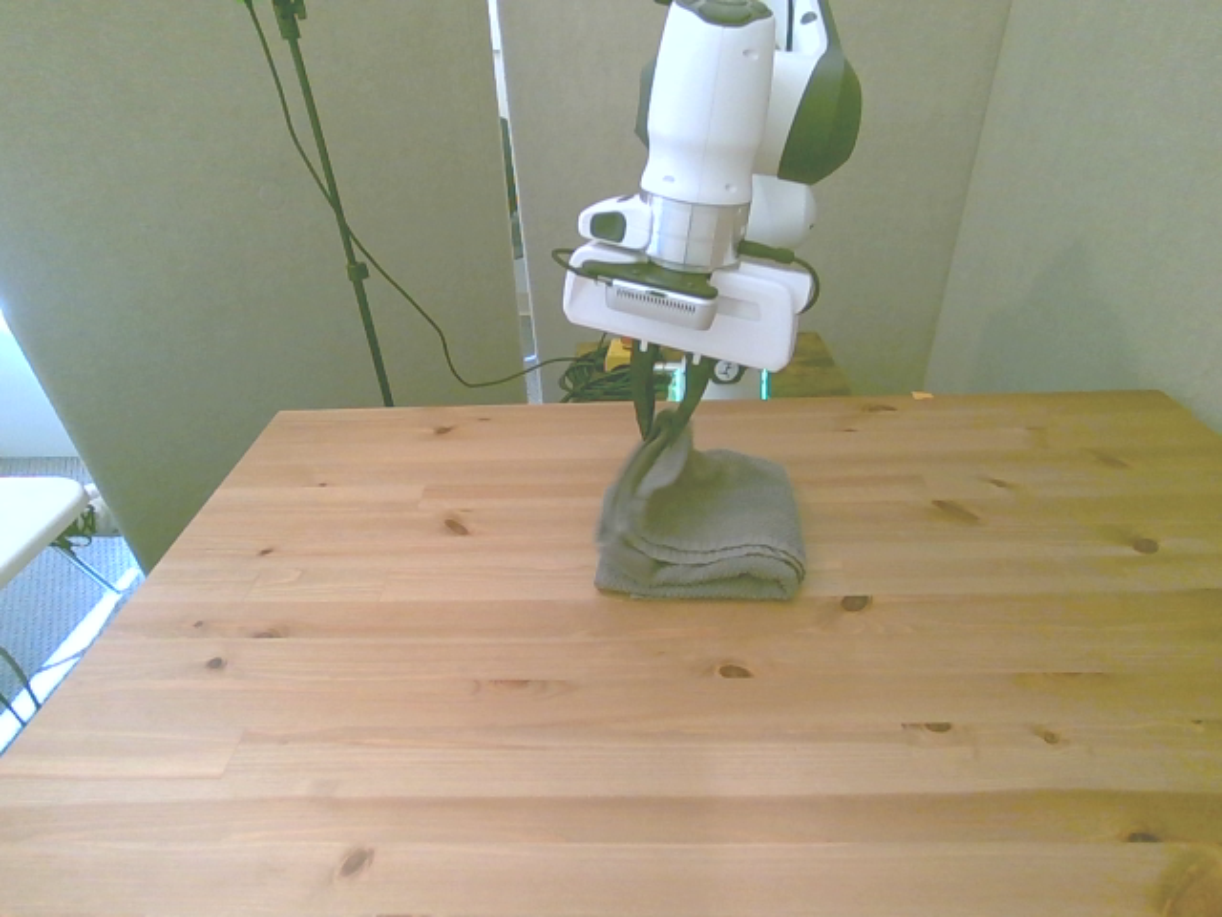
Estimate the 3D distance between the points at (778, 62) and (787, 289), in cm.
18.3
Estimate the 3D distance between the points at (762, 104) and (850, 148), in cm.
12.2
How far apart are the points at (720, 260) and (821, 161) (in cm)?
12.5
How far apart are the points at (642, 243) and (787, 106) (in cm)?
15.8
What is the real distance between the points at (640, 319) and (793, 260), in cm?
13.3
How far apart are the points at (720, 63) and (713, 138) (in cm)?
4.6
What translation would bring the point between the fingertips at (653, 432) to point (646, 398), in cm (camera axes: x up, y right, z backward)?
3.0, -0.8, 2.6
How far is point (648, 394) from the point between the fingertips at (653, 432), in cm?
4.4
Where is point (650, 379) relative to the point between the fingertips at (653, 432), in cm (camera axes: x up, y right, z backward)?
4.6, -0.5, 3.6
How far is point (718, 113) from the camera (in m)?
0.52
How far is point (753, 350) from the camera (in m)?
0.61
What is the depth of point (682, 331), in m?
0.62
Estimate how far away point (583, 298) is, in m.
0.64
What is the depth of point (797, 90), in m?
0.58
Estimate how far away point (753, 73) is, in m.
0.51
